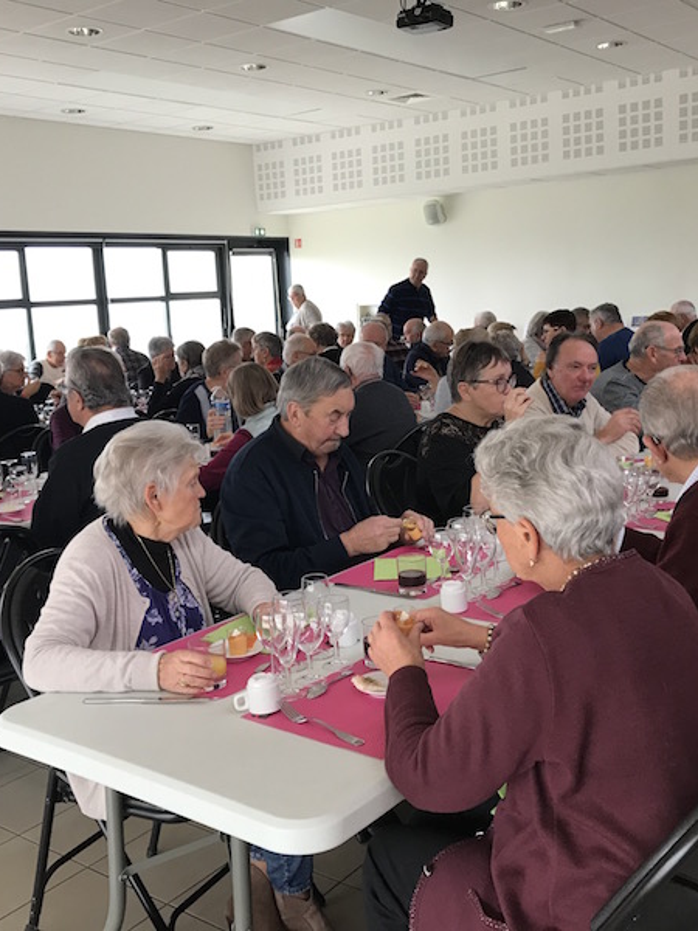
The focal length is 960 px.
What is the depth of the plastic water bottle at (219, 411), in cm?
574.6
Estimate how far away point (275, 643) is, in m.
1.924
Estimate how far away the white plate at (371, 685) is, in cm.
192.7
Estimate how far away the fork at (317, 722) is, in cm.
179.4
